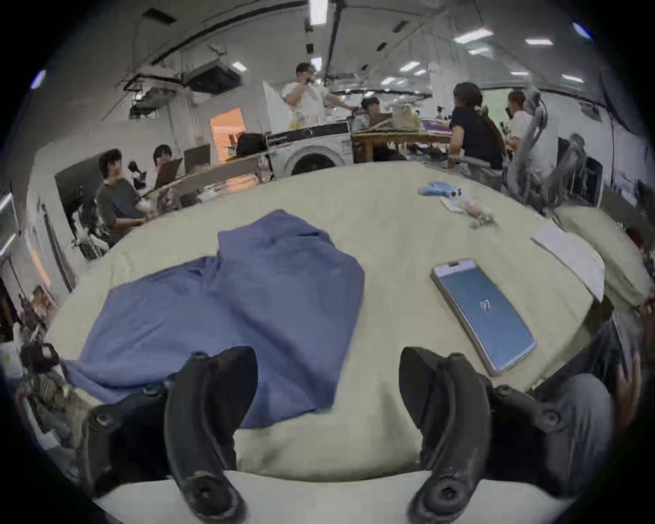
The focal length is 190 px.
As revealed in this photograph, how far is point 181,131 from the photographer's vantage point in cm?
379.7

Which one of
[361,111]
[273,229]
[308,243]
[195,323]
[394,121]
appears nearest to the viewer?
[195,323]

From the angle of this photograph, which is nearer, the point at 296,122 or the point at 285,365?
the point at 285,365

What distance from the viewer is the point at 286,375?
145 millimetres

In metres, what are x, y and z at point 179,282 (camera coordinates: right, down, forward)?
(-0.263, 0.036, 0.279)

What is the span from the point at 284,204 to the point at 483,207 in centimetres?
51.6

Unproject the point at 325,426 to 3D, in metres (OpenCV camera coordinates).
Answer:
(-0.001, 0.126, 0.115)

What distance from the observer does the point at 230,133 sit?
15.475 ft

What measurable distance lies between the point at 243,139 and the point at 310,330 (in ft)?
4.684

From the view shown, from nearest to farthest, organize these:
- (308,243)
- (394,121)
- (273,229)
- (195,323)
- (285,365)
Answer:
(285,365) < (195,323) < (308,243) < (273,229) < (394,121)

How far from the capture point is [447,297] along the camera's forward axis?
0.618 ft

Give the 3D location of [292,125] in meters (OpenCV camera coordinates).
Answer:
(-0.265, -1.038, 1.224)

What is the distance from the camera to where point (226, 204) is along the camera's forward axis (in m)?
0.741

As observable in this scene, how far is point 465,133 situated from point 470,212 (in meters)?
0.954

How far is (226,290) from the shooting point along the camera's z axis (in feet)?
0.699

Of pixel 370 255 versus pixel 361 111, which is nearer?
pixel 370 255

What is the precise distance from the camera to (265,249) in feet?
0.945

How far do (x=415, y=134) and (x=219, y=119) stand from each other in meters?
6.202

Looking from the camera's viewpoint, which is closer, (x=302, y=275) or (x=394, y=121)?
(x=302, y=275)

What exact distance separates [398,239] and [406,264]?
67 millimetres

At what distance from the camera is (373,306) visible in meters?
0.204

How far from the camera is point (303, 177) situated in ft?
2.939

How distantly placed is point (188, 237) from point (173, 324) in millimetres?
388
